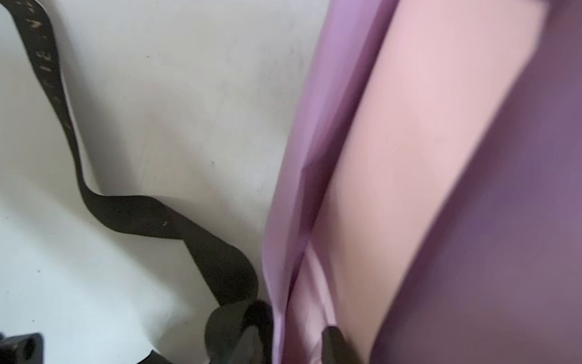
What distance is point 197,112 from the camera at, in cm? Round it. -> Around 18 cm.
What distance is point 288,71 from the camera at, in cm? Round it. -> Around 16 cm.
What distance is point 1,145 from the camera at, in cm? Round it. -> Around 26 cm.
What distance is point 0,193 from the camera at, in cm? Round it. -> Around 27 cm.
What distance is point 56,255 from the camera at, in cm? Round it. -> Around 25 cm.
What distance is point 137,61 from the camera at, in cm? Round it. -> Around 19 cm.
